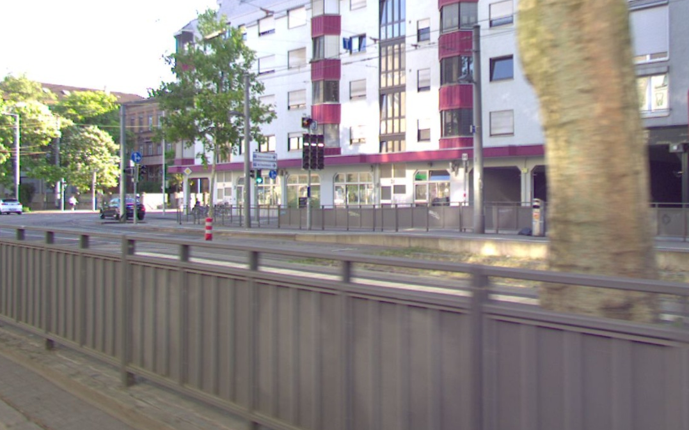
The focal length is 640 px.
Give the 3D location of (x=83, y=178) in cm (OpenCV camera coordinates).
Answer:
(-2838, -398, 7358)

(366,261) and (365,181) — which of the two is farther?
(365,181)

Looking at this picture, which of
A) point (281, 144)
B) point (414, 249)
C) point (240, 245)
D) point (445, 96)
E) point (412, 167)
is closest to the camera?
point (414, 249)

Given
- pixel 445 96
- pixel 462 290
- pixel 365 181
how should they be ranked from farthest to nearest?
pixel 365 181 > pixel 445 96 > pixel 462 290

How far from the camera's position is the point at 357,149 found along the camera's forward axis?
3924 cm

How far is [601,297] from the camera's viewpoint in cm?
959

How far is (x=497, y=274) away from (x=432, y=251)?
4.04 m

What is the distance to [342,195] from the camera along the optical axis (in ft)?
133

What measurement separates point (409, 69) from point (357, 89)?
14.4 ft

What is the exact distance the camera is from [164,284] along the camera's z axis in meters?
9.61

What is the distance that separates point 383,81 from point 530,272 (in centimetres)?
2664

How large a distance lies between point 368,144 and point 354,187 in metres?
2.88

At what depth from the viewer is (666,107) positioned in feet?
84.3

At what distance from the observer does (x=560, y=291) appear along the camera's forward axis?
10.3 m

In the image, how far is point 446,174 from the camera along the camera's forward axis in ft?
113

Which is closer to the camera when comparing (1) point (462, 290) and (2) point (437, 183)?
(1) point (462, 290)

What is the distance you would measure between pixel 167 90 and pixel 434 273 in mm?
20360

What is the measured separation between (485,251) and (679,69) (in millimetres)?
15848

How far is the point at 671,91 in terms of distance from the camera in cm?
2549

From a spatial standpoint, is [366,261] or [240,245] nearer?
[366,261]

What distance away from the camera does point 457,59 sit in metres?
32.8

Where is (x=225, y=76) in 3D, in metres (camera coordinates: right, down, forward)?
(-5.39, -6.19, 29.74)

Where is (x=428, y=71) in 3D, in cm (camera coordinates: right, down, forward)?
(474, -782, 3520)
